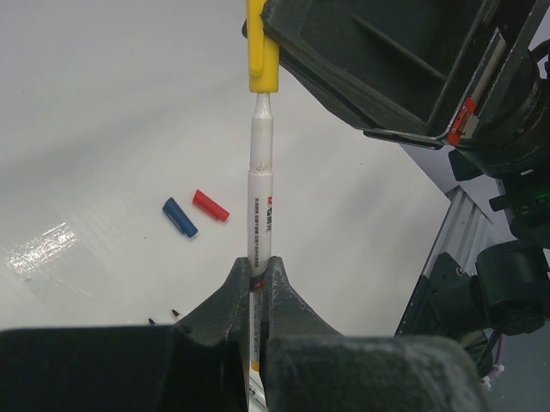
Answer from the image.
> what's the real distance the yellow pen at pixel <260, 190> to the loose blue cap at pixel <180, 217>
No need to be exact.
210 mm.
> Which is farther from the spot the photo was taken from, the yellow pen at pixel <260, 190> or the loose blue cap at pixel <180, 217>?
The loose blue cap.
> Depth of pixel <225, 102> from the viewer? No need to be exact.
431 mm.
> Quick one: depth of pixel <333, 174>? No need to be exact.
476 mm.
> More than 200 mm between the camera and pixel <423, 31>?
No.
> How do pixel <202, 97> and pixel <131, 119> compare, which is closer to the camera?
Pixel <131, 119>.
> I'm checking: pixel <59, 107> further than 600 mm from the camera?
No.
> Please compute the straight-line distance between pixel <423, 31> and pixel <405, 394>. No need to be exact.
148 mm.
